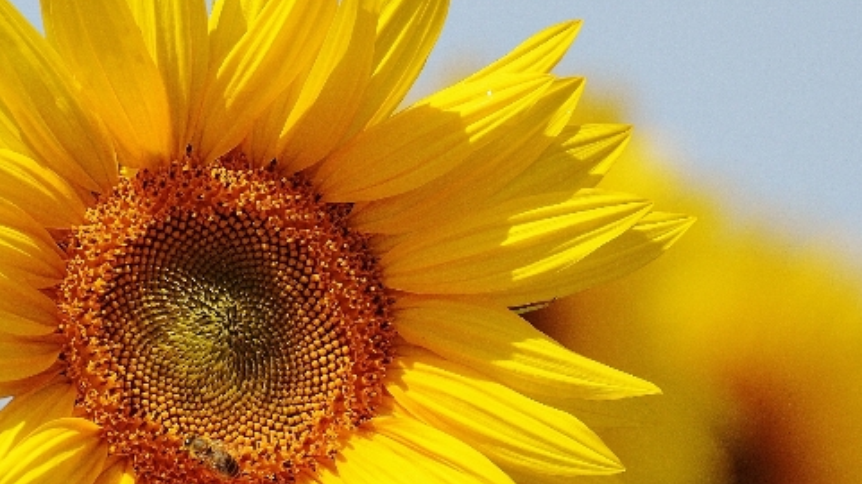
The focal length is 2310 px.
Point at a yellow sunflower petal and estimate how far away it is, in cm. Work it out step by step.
Position in the image: (508, 241)
Edges: (386, 273), (647, 205)
Span in pixels = sqrt((647 - 386)^2 + (273 - 205)^2) = 270 px
Physical span: about 6.7 cm
Depth = focal length * physical span / span in pixels = 2310 * 6.7 / 270 = 57.3 cm
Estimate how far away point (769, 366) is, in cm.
73.8
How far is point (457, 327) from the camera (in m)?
0.583
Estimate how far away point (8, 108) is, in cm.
55.1
